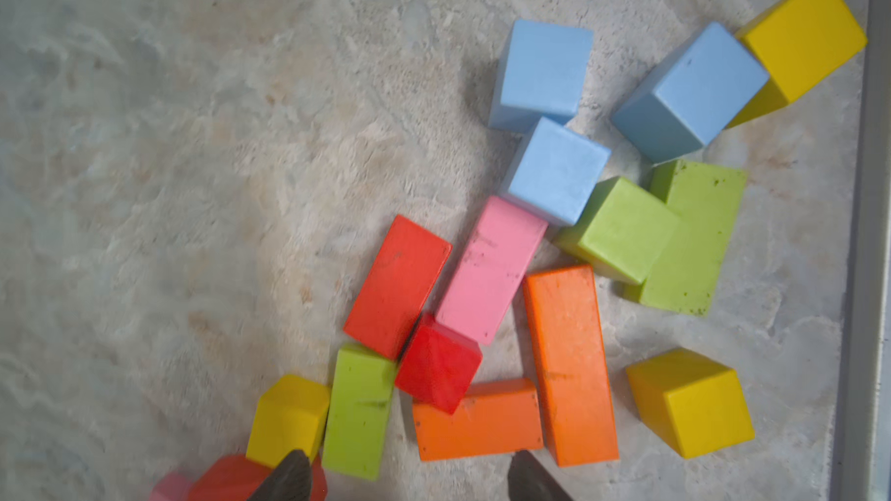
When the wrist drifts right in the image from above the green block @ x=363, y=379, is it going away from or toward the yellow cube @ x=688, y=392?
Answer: toward
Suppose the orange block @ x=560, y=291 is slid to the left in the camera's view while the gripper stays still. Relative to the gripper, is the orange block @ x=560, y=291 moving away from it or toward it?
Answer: toward it
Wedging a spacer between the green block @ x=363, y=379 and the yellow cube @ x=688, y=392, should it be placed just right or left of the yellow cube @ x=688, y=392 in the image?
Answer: left
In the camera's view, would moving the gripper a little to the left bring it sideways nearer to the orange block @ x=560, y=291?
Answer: no
